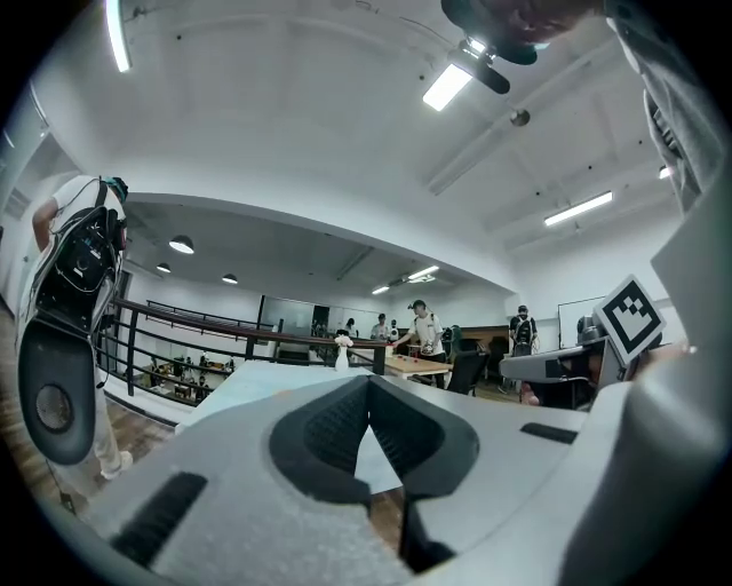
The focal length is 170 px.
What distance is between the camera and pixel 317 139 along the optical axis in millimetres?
1870

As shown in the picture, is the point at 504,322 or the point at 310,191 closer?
the point at 310,191

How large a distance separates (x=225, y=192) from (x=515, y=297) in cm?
543.9

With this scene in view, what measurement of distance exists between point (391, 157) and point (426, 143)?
1.898 feet

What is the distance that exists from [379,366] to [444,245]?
1930 millimetres

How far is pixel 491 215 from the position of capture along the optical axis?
2932mm

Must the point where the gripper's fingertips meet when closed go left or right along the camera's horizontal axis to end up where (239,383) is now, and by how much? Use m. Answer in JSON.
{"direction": "left", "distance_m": 0.613}

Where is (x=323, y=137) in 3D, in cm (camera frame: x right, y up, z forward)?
(-58.3, 214.9, 190.1)

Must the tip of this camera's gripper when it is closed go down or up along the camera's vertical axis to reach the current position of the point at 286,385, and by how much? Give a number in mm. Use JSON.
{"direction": "down", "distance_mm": 442}

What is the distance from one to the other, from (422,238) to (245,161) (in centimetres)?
239.0

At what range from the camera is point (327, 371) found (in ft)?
4.09

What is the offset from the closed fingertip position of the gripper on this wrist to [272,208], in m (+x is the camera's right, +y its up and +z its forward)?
(-0.912, 0.870, 1.375)

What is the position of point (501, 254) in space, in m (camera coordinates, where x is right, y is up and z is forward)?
(3.076, 0.843, 3.264)

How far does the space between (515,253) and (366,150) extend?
412.5cm

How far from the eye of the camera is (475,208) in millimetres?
2863

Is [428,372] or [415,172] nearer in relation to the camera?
[428,372]

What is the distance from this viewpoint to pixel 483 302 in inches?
163.25

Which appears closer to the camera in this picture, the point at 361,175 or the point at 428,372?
the point at 428,372

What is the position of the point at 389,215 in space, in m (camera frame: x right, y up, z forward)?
(0.310, 0.970, 2.080)

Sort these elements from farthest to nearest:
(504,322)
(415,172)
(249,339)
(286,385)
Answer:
(504,322), (415,172), (249,339), (286,385)

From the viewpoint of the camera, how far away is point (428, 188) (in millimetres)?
2566

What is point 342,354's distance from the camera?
4.313ft

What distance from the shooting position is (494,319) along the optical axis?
373.8cm

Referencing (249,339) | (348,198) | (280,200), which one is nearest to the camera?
(249,339)

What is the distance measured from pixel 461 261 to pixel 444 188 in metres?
1.21

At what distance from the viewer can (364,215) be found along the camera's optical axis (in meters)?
1.91

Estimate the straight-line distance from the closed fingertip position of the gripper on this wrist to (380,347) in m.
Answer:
1.71
